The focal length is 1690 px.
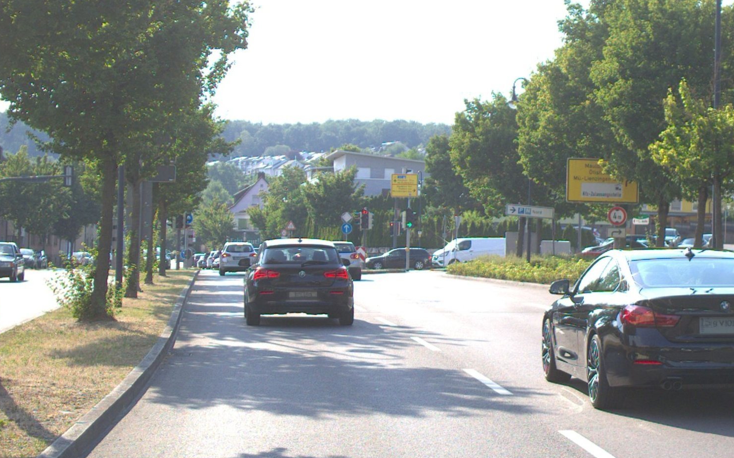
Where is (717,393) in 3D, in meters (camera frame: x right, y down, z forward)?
(2.79, 1.30, 13.43)

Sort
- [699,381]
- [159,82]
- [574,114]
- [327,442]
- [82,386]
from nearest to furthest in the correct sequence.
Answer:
[327,442] → [699,381] → [82,386] → [159,82] → [574,114]

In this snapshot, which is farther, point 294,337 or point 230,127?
point 230,127

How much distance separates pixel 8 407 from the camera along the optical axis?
43.3 feet

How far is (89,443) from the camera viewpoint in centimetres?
1117

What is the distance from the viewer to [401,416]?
14133 millimetres

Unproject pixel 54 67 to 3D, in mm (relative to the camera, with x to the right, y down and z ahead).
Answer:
(-2588, -1332, 14106)

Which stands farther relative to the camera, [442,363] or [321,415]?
[442,363]

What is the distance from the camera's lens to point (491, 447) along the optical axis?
11.9 m

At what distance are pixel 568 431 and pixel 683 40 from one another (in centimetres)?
2384

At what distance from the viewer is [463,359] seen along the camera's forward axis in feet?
67.4

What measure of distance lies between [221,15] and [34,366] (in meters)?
9.75

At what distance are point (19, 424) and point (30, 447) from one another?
3.74 ft

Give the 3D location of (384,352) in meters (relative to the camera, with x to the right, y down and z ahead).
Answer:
(0.22, 1.56, 21.46)

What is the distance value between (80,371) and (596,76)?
30.7 metres

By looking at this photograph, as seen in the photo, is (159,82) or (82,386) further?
(159,82)

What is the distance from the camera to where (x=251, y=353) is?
2125 cm

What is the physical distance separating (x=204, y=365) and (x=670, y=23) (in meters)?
19.1

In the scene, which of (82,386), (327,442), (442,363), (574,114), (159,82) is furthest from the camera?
(574,114)

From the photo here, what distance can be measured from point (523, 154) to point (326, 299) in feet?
132

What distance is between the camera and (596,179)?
53593mm

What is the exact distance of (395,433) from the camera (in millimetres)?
12857

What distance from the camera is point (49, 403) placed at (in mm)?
13490
